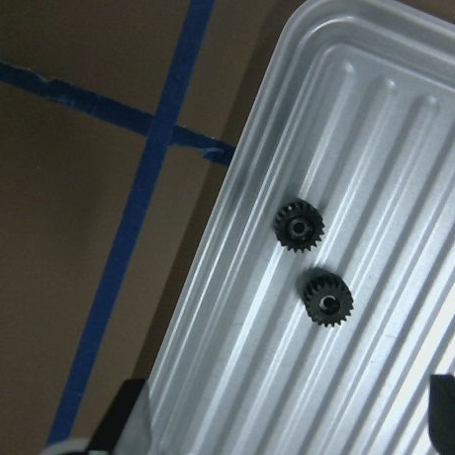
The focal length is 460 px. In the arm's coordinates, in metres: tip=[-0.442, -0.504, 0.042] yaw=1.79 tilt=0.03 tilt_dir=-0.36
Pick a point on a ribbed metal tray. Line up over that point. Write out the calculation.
Ribbed metal tray: pixel (418, 130)
Spot straight below the gripper: (279, 330)
Error right in the image ≈ 0.060 m
Error up in the image ≈ 0.089 m
Image right, in the arm's axes = (cos(yaw), sin(yaw)) = (cos(1.79), sin(1.79)) = (-0.217, 0.976)
Image up, in the arm's axes = (-sin(yaw), cos(yaw)) = (-0.976, -0.217)
Move = error right × image right + error up × image up = 0.060 × (-0.217, 0.976) + 0.089 × (-0.976, -0.217) = (-0.100, 0.039) m
New position = tip + move = (-0.442, -0.504) + (-0.100, 0.039) = (-0.542, -0.465) m
Distance to move = √((-0.100)² + 0.039²) = 0.107 m
Lined up already (within 0.02 m)? 0.107 ≥ 0.02, so no
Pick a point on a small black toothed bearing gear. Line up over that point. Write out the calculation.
Small black toothed bearing gear: pixel (300, 226)
Spot straight below the gripper: (279, 330)
Error right in the image ≈ 0.009 m
Error up in the image ≈ 0.050 m
Image right, in the arm's axes = (cos(yaw), sin(yaw)) = (cos(1.79), sin(1.79)) = (-0.217, 0.976)
Image up, in the arm's axes = (-sin(yaw), cos(yaw)) = (-0.976, -0.217)
Move = error right × image right + error up × image up = 0.009 × (-0.217, 0.976) + 0.050 × (-0.976, -0.217) = (-0.051, -0.002) m
New position = tip + move = (-0.442, -0.504) + (-0.051, -0.002) = (-0.493, -0.506) m
Distance to move = √((-0.051)² + (-0.002)²) = 0.051 m
Lined up already (within 0.02 m)? 0.051 ≥ 0.02, so no
